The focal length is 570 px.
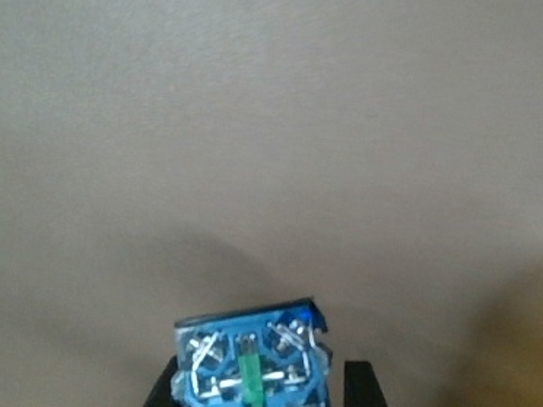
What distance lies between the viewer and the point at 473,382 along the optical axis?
17.8cm

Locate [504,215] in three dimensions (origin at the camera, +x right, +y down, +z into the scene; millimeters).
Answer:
(73, 4, 173)

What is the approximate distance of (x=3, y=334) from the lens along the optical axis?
0.641ft

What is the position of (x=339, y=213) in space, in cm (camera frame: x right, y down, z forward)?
(2.2, 0.3, 17.9)

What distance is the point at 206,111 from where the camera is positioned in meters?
0.180

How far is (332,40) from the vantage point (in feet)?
0.571

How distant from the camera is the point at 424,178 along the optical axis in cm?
17.5

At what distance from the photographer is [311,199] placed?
0.179 m

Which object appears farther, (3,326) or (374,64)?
(3,326)

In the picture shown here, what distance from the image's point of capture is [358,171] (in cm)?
17.7

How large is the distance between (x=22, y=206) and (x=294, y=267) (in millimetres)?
91

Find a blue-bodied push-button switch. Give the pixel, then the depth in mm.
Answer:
(248, 377), 128 mm

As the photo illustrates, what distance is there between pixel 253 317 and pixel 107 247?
7.6 cm

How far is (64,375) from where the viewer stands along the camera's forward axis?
194 mm

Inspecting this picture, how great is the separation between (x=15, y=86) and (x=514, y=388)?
18.7 centimetres

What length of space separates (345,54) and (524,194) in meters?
0.071

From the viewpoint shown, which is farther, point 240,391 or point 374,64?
point 374,64
